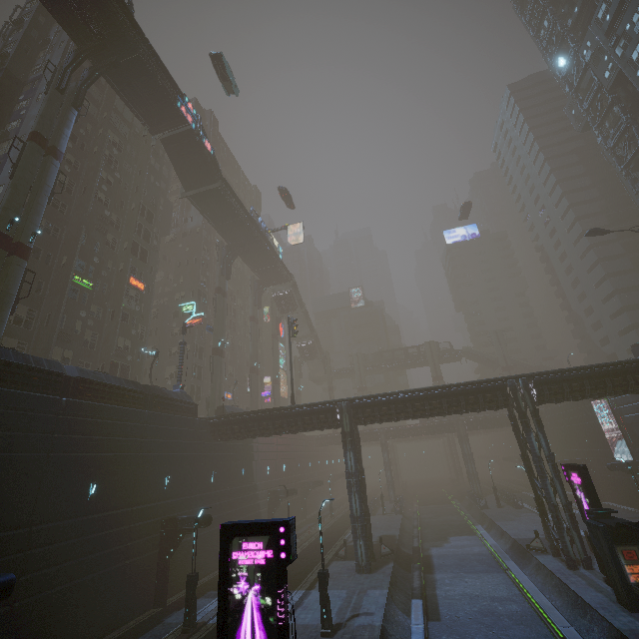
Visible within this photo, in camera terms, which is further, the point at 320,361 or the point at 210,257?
the point at 320,361

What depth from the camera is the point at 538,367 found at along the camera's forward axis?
218ft

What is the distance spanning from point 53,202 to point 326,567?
40997mm

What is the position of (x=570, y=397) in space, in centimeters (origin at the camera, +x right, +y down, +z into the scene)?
(1851, 578, 2355)

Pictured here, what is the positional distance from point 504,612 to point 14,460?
1048 inches

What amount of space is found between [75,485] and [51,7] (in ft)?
114

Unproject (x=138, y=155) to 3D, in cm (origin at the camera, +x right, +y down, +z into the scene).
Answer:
(-2504, -2270, 4416)

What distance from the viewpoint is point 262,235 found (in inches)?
1871

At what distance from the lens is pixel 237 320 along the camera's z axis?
6334 centimetres

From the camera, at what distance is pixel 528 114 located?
68.4m

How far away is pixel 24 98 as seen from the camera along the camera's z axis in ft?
103

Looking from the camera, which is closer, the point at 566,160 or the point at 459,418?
the point at 459,418

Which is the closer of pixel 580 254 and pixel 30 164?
pixel 30 164

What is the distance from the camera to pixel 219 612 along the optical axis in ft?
29.6

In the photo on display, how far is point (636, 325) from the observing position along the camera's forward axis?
49938 millimetres

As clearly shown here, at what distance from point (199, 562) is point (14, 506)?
15723mm

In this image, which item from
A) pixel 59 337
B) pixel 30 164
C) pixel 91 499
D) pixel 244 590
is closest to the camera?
pixel 244 590

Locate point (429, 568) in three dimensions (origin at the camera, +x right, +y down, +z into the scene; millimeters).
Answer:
(8913, 20126, 25812)

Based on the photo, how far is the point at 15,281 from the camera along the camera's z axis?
789 inches

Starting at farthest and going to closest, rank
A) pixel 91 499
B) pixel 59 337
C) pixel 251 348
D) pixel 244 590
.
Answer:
pixel 251 348, pixel 59 337, pixel 91 499, pixel 244 590

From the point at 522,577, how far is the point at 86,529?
86.4ft

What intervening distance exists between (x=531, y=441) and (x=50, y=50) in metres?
59.9

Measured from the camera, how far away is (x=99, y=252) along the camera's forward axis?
109ft
